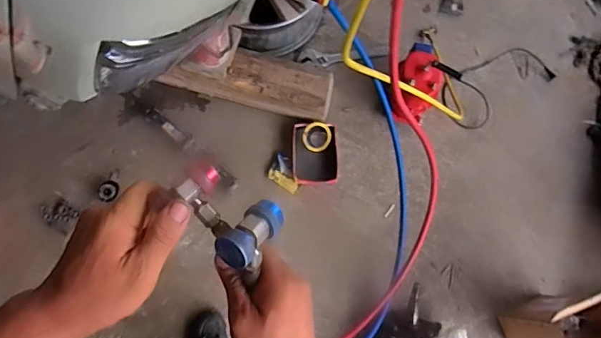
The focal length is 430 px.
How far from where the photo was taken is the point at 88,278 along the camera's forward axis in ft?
0.99

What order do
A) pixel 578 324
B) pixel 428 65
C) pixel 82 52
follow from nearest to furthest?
pixel 82 52 < pixel 578 324 < pixel 428 65

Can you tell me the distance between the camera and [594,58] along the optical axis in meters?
1.58

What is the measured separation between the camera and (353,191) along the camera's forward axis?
1450mm

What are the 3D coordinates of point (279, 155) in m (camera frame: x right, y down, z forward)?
(-0.072, -0.043, 1.455)

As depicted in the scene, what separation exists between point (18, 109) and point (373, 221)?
1191 mm

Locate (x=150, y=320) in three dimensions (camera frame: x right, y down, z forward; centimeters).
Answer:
(-45.9, 46.3, 130.7)

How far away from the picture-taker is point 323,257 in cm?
138.1

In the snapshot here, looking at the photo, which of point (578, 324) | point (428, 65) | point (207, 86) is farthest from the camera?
point (207, 86)

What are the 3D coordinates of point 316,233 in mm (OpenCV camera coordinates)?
(50, 210, 1405)

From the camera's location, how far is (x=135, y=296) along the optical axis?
31.2cm

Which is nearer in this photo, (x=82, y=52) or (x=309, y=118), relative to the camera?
(x=82, y=52)

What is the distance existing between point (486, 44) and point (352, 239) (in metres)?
0.88

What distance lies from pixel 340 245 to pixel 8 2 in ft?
3.73

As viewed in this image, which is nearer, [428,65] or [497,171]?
[428,65]

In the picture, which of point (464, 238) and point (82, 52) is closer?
point (82, 52)

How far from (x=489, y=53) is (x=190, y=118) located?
109.6 centimetres

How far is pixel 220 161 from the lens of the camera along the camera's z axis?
1438mm

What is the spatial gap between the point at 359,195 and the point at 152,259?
1170 millimetres

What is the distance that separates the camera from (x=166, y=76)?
1.42m

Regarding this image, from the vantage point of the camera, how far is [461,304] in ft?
4.42

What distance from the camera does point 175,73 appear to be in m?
1.42

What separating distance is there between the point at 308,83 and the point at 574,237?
1012mm
